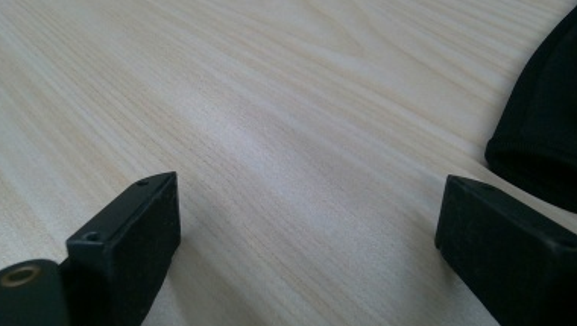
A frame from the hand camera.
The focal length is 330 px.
**In terms of distance to the camera, which is greater: pixel column 116, row 12 or pixel column 195, row 112?**
Pixel column 116, row 12 is the farther one.

**Please compare pixel column 193, row 17 and pixel column 11, row 158 and say which is nearer to the camera.**
I'd say pixel column 11, row 158.

**Quick one: depth of pixel column 298, row 2? No need to be exact.**
Close to 6in.

**Pixel column 116, row 12 is how far from pixel column 195, row 112? No need to be exact.**
Somewhere around 3in.

**Give me the depth of pixel column 448, row 149. No need to be exact.**
About 5in.

**Depth to pixel column 85, row 23, please. No need to be exact.**
I'd estimate 6in.

